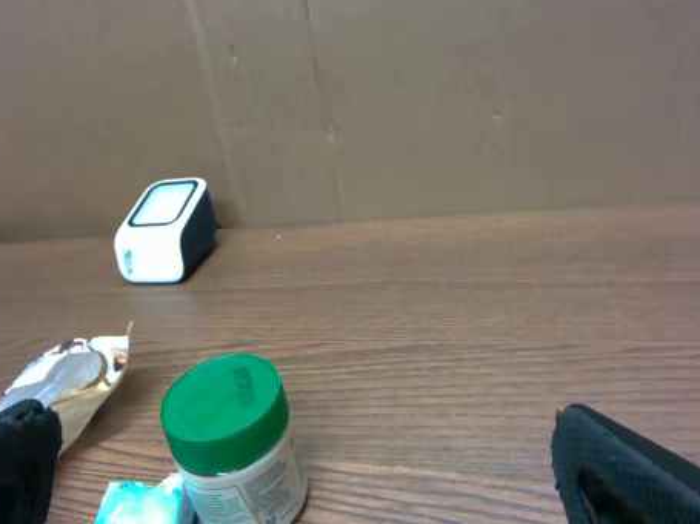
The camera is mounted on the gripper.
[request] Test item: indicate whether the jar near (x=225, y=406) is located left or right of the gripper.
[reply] left
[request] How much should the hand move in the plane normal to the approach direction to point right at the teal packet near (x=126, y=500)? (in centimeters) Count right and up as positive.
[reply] (-10.6, -17.3)
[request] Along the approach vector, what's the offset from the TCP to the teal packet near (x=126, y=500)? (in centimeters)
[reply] 12.0
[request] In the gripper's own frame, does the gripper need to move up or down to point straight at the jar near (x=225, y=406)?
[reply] down
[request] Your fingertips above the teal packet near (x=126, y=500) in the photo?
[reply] yes
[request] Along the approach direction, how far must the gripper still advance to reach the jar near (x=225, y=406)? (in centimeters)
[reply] 12.7
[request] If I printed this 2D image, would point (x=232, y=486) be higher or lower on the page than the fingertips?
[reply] lower
